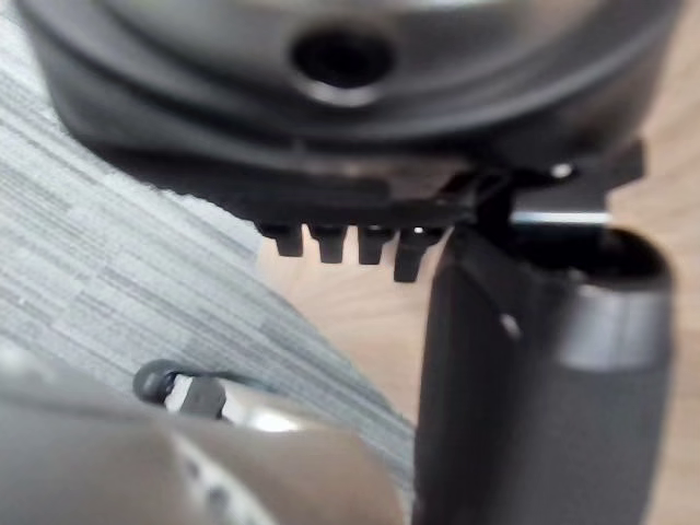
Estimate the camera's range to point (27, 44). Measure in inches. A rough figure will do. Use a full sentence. From where the picture was taken, point (27, 44) is about 17 inches away.
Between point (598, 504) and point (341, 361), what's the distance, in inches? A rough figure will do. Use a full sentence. A straight line from point (598, 504) to point (341, 361) would be 20 inches long.
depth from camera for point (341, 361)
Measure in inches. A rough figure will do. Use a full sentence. From the look of it, point (341, 361) is 21 inches from the camera.
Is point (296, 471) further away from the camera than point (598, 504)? yep
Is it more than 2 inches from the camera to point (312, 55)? nope
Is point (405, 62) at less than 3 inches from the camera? yep
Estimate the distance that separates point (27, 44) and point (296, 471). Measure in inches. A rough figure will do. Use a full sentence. Measured point to point, point (27, 44) and point (296, 471) are 27 inches apart.
